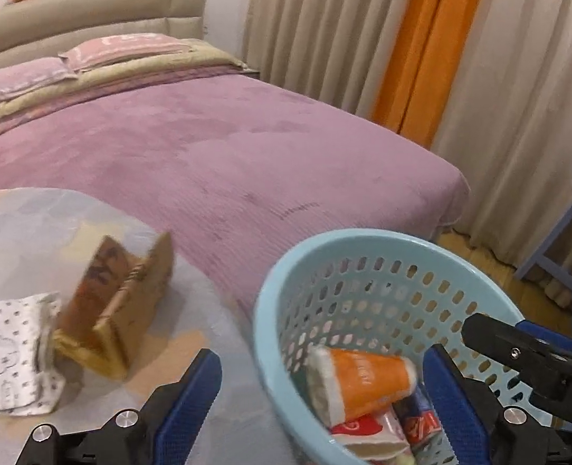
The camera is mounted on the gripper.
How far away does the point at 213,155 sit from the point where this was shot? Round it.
about 81 cm

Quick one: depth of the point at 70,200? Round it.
about 27 cm

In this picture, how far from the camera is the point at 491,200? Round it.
about 147 cm

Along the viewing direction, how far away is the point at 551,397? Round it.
about 7 cm

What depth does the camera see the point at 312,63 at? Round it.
about 199 cm

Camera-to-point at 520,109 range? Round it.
about 121 cm

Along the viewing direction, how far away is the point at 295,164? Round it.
about 82 cm

